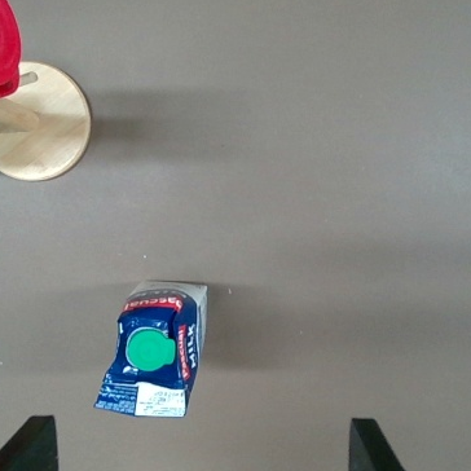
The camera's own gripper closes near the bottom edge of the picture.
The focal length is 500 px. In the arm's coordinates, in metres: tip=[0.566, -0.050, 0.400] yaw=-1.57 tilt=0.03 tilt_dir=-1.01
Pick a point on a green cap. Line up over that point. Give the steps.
Green cap: pixel (150, 351)
Spot straight below the gripper: (218, 287)
Gap right in the image ≈ -0.049 m
Gap up in the image ≈ -0.022 m
Image right, in the arm's axes = (cos(yaw), sin(yaw)) = (cos(-1.57), sin(-1.57)) = (0.001, -1.000)
Image up, in the arm's axes = (-sin(yaw), cos(yaw)) = (1.000, 0.001)
Move = gap right × image right + gap up × image up = -0.049 × (0.001, -1.000) + (-0.022) × (1.000, 0.001) = (-0.022, 0.049) m
Goal = tip + move = (0.566, -0.050) + (-0.022, 0.049) = (0.544, -0.001) m
Length of the move = √((-0.022)² + 0.049²) = 0.054 m
Lined up already (within 0.02 m)? 0.054 ≥ 0.02, so no
